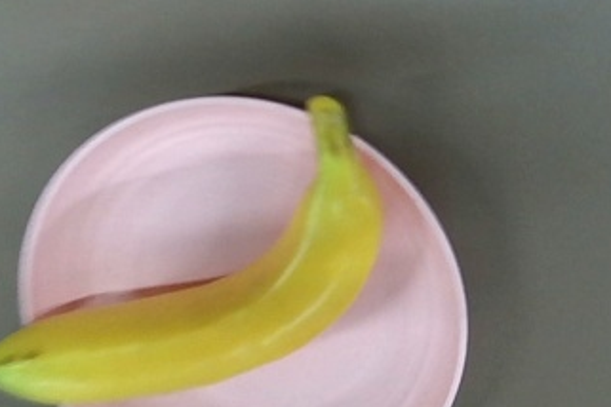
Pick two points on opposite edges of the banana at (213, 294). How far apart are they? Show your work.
Actual size ≈ 15.7 cm
Edge pixels: (75, 402), (369, 174)
Size in the image = sqrt((369 - 75)^2 + (402 - 174)^2) = 372 px
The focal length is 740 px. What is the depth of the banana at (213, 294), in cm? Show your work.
Depth = focal length * actual size / size in the image = 740 * 15.7 / 372 = 31.2 cm
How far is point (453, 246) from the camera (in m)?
0.325
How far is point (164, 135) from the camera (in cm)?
32.0
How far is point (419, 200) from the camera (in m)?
0.297
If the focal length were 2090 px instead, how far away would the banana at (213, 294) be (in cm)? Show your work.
Depth = focal length * actual size / size in the image = 2090 * 15.7 / 372 = 88.2 cm
